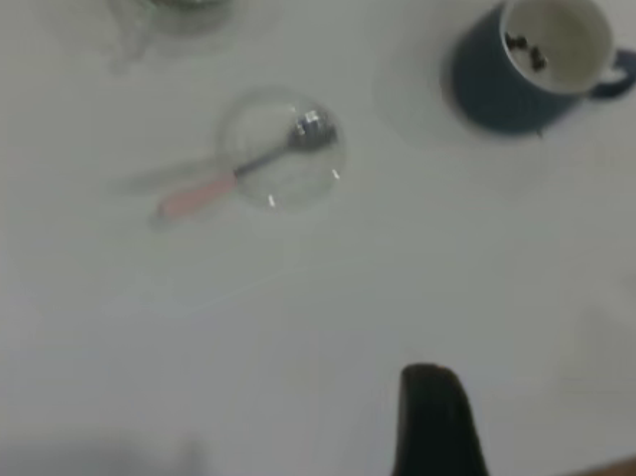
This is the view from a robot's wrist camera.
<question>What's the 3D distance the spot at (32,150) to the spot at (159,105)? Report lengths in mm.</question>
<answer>89 millimetres</answer>
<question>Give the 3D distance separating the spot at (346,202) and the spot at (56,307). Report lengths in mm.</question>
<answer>207 millimetres</answer>
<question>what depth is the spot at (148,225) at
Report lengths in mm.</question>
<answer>584 millimetres</answer>
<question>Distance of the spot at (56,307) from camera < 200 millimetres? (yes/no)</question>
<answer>No</answer>
